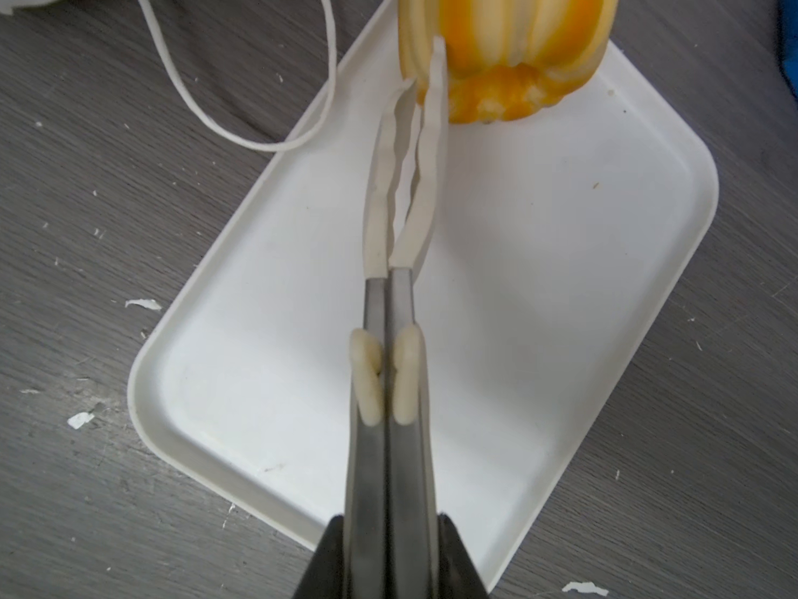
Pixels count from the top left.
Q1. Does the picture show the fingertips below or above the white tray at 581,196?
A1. below

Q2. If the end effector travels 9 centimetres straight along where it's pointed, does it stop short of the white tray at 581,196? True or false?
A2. true

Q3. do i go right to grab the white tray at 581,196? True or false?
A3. true

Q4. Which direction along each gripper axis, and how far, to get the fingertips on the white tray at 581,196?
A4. right: 11.7 centimetres, up: 5.5 centimetres, forward: 16.5 centimetres

